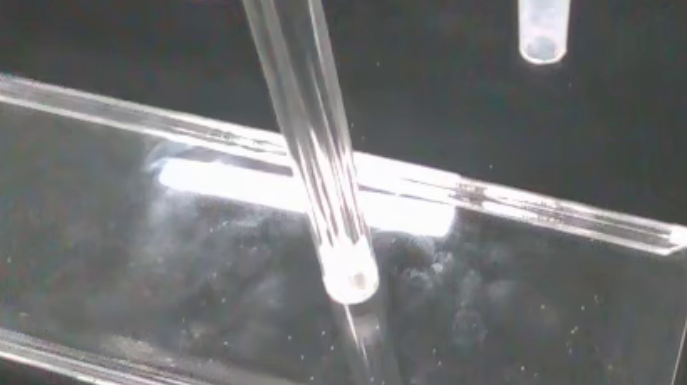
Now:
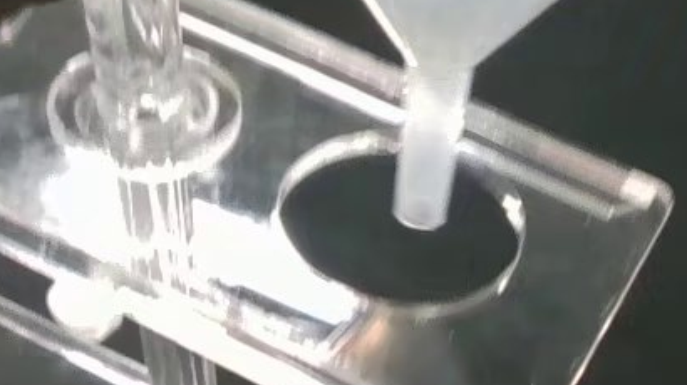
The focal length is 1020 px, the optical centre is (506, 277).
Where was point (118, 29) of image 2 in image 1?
out of view
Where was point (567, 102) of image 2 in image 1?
out of view
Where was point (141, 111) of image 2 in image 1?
out of view
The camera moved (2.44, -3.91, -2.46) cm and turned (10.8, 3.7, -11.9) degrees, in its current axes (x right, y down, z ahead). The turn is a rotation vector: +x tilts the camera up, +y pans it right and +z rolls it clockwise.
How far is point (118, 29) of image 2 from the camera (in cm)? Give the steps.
Same point in image 1: out of view, so can't triangulate
Depth by eye ~ 17.7 cm
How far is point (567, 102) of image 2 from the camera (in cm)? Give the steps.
Same point in image 1: out of view, so can't triangulate
Depth by eye ~ 53.1 cm
